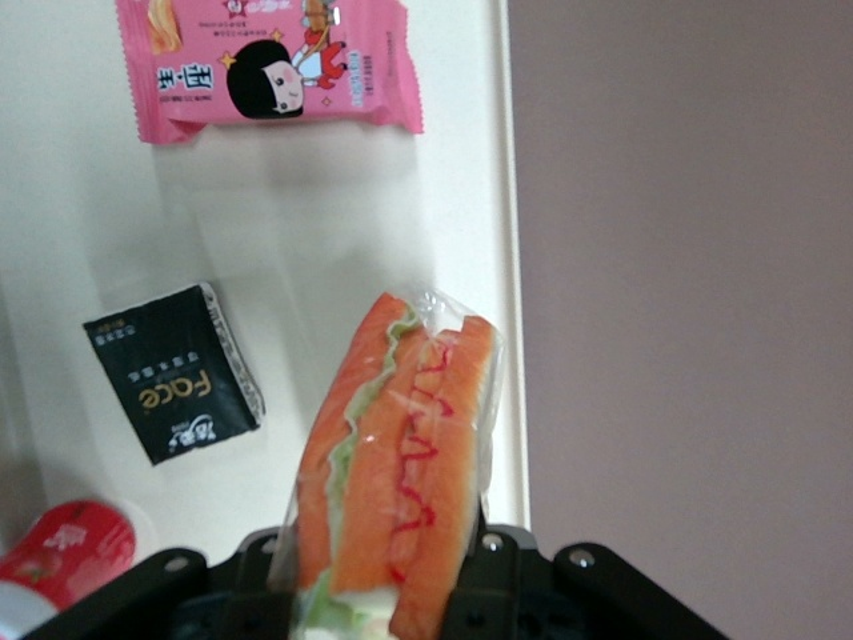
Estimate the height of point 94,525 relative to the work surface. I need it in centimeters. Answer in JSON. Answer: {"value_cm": 1.5}
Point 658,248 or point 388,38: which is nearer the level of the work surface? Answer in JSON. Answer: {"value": "point 658,248"}
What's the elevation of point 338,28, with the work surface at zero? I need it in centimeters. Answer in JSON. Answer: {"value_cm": 3.6}
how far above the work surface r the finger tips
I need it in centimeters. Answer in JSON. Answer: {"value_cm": 11.8}
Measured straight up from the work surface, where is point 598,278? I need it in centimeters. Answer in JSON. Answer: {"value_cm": 0.0}
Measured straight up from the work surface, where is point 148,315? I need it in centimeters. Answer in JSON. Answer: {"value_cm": 2.6}
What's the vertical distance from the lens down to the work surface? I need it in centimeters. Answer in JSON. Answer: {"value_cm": 26.2}
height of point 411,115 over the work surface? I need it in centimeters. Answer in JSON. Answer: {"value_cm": 1.9}
